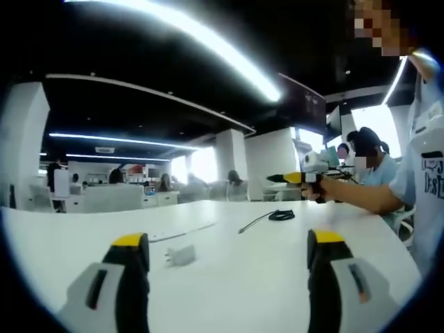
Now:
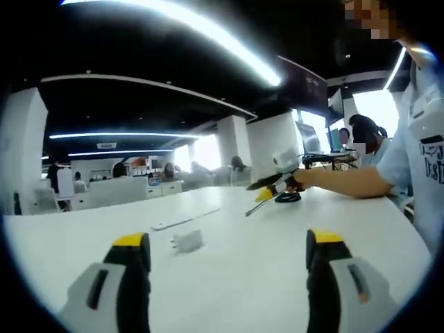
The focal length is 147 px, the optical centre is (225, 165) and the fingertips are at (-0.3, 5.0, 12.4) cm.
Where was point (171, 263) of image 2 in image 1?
[165, 274]
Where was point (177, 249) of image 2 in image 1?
[171, 262]
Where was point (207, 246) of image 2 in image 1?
[202, 260]
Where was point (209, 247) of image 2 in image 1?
[203, 260]
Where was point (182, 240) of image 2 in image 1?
[176, 254]
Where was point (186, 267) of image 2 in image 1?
[180, 279]
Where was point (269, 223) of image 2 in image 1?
[263, 239]
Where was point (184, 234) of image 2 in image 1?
[178, 249]
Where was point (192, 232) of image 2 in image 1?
[185, 247]
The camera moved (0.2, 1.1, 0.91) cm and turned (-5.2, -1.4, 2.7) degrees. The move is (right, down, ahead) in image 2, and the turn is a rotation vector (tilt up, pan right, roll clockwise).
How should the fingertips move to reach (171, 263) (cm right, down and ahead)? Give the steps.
Same point in image 1: (165, 274)
Lens distortion: too large to triangulate
Depth: about 19.1 cm
Right of the camera: about -9.1 cm
Down from the camera: about 16.2 cm
Offset = (right, down, depth) - fingertips = (-9.1, 16.2, 19.1) - (-0.3, 5.0, 12.4) = (-8.8, 11.2, 6.7) cm
If I closed now, would that point be between the fingertips? no
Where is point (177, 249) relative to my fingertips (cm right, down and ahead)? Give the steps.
Same point in image 1: (171, 262)
Lens distortion: too large to triangulate
Depth: about 24.2 cm
Right of the camera: about -9.5 cm
Down from the camera: about 16.4 cm
Offset = (right, down, depth) - fingertips = (-9.5, 16.4, 24.2) - (-0.3, 5.0, 12.4) = (-9.2, 11.4, 11.8) cm
If I closed now, would that point be between the fingertips? no
